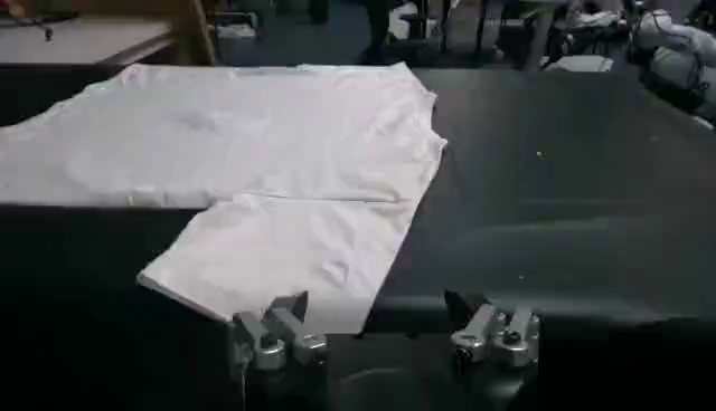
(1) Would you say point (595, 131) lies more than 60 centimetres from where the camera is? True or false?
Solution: False.
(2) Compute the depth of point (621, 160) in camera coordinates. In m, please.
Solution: Around 0.409 metres.
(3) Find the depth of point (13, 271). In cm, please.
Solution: Around 29.3 centimetres.
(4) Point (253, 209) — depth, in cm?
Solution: Around 33.9 centimetres.
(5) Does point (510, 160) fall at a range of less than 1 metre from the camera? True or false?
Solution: True.
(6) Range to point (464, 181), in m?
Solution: Around 0.384 metres.
